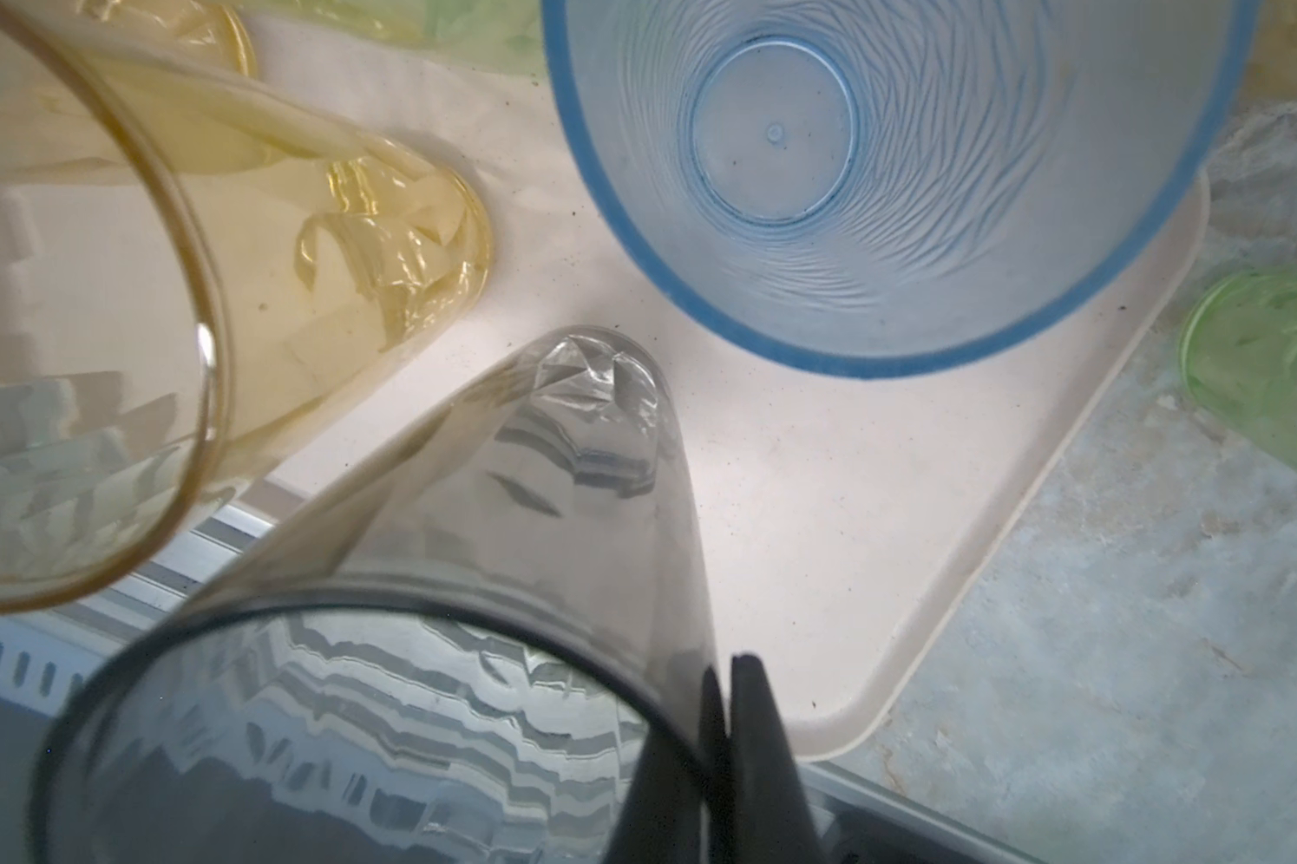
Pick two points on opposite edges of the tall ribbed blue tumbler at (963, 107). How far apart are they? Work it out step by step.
Actual span ≈ 8.2 cm
Endpoints: (559, 107), (1225, 107)
Span in the image = 1225 − 559 = 666 px
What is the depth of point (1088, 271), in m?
0.077
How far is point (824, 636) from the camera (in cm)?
25.3
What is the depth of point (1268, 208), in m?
0.218
